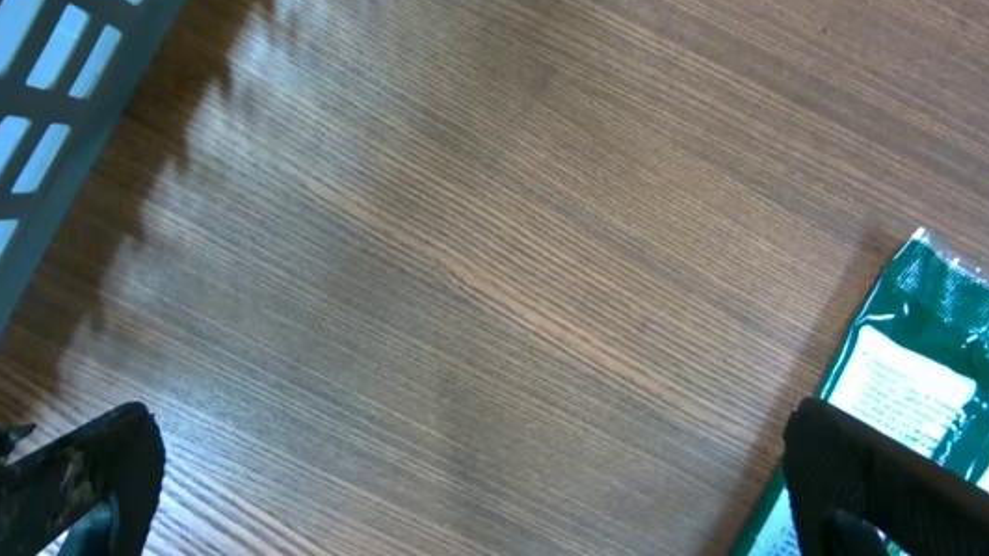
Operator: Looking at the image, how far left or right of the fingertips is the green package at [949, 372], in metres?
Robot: To line the gripper up with the green package at [949, 372], it needs to move 0.199 m to the right.
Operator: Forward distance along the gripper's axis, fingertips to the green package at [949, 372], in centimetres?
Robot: The along-axis distance from the fingertips to the green package at [949, 372] works out to 12.8 cm.
